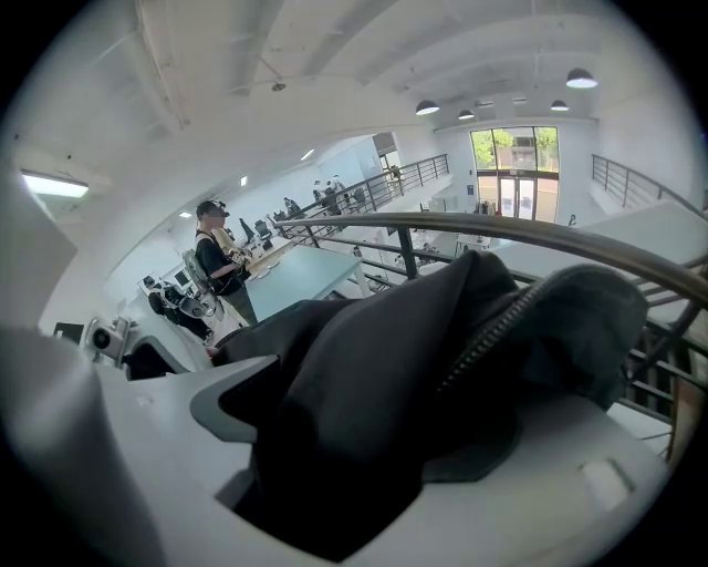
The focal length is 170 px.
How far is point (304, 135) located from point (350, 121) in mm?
1260

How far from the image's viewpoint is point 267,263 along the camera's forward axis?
7.515 feet

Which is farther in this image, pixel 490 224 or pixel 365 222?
pixel 365 222

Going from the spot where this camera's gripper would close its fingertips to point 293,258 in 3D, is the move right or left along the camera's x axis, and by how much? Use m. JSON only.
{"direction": "left", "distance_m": 0.606}

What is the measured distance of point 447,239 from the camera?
547.7cm

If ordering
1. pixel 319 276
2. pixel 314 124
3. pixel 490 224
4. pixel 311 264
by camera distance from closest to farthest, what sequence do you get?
1. pixel 490 224
2. pixel 319 276
3. pixel 311 264
4. pixel 314 124

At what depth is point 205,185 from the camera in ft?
7.013

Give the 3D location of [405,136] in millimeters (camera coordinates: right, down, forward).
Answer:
(1784, -4624, 4404)

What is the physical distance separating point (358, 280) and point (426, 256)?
543 millimetres

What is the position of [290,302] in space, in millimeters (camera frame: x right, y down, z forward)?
(-400, 166, 1060)

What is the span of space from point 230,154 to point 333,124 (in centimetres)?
229.8

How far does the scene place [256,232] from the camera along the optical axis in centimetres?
632.0

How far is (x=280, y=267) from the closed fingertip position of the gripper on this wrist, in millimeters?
1724

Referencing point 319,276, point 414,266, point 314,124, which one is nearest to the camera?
point 414,266

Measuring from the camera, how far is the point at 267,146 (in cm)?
250.4

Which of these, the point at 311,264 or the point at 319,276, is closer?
the point at 319,276

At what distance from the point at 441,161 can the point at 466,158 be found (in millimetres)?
979

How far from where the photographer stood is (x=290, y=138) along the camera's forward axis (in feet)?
8.790

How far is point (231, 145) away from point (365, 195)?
3556mm

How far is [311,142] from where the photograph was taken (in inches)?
116.54

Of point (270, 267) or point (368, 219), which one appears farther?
point (270, 267)

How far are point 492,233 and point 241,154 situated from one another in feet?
12.162

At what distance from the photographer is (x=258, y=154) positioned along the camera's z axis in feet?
8.141

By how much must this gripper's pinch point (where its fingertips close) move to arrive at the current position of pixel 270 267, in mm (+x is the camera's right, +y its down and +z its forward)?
(-901, -168, 1673)

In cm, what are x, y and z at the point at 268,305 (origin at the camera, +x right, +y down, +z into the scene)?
(-60.4, 20.0, 114.1)

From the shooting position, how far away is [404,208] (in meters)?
4.993
